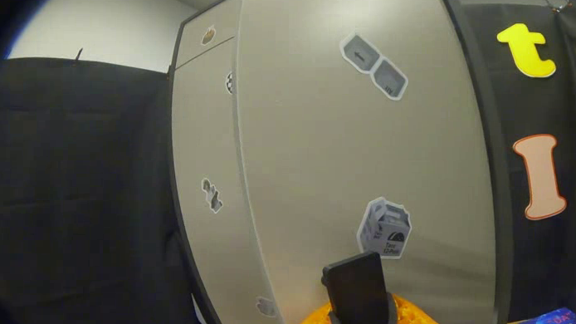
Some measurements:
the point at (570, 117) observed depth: 50.8 centimeters
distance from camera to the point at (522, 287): 54.8 centimeters
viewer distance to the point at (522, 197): 58.6 centimeters
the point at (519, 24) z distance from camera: 60.8 centimeters
